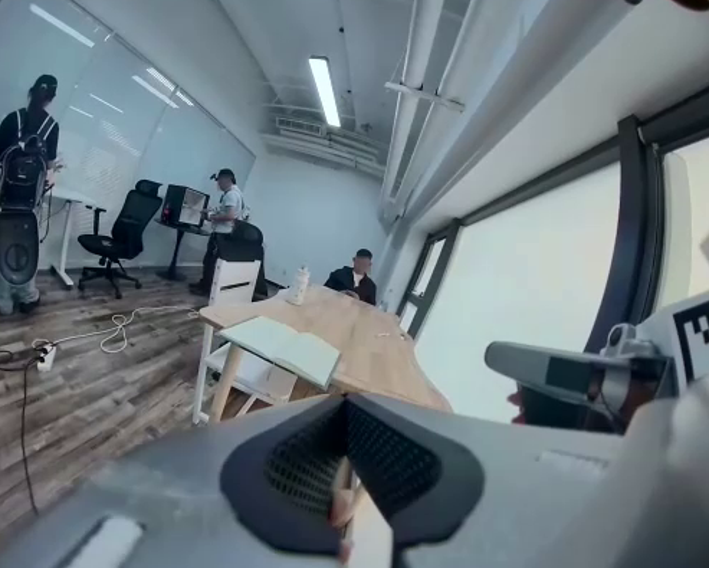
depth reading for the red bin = Not found
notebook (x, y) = (279, 345)
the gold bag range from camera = Not in view
